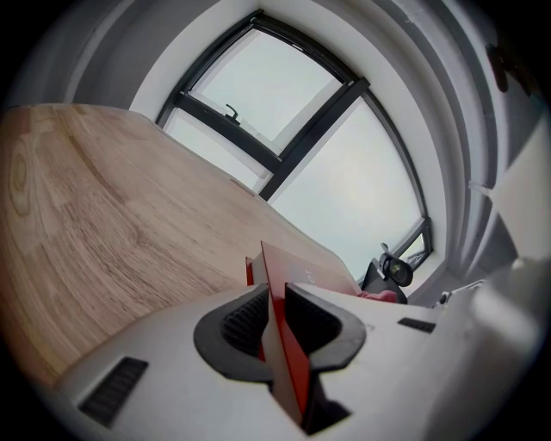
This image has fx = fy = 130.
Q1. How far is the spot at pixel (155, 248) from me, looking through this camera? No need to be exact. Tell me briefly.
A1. Close to 0.11 m.

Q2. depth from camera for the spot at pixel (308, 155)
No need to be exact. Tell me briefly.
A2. Roughly 0.80 m.

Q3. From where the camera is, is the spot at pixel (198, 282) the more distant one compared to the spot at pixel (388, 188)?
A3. no

